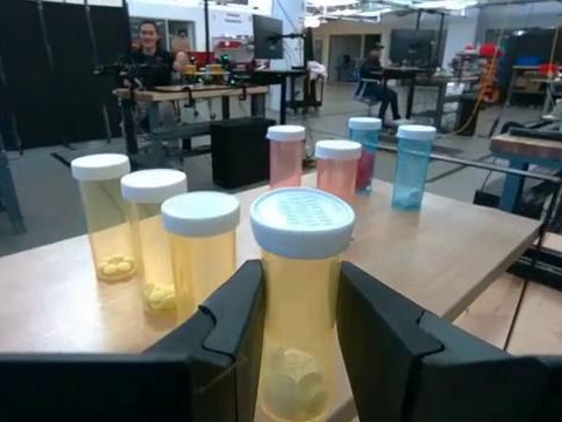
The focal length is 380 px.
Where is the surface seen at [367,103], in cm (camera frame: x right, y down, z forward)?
(118.6, -148.3, 529.4)

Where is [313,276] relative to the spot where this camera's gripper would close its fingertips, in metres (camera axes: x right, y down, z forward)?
(0.001, -0.005, -0.020)

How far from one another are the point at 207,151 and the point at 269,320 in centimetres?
362.1

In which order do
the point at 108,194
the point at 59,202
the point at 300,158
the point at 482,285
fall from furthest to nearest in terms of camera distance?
the point at 59,202, the point at 300,158, the point at 482,285, the point at 108,194

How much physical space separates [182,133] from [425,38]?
339.6cm

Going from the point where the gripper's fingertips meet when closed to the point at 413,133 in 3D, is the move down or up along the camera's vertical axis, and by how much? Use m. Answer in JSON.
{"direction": "up", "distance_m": 0.076}

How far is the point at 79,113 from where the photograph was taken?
155.21 inches

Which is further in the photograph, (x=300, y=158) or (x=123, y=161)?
(x=300, y=158)

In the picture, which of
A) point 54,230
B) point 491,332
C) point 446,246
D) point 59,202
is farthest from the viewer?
point 59,202

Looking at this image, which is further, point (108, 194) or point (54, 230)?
point (54, 230)

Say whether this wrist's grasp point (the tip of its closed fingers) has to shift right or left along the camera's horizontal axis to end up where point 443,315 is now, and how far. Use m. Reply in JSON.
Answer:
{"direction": "right", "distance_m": 0.066}

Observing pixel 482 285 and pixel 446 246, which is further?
pixel 446 246

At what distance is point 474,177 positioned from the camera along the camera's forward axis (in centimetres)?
347.3

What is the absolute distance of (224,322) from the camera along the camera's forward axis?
0.068m

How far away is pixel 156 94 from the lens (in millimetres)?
3072

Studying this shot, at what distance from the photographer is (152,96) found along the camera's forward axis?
306.6cm

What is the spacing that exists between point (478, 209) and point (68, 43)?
14.616 feet

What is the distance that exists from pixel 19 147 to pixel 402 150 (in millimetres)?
4442

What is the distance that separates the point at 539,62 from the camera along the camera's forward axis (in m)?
5.127

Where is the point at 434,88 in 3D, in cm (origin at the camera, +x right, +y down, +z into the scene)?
(210.1, -167.3, 523.6)

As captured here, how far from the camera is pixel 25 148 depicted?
379.1 cm

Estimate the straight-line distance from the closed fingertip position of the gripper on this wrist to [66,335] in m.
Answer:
0.109

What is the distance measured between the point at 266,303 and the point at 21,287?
156 mm

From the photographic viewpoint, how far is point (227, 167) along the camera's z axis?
3.226 meters

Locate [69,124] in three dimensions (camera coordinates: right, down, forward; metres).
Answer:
(-2.235, -0.909, 3.927)

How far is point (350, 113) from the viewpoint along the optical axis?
5254 millimetres

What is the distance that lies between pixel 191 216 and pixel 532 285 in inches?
19.56
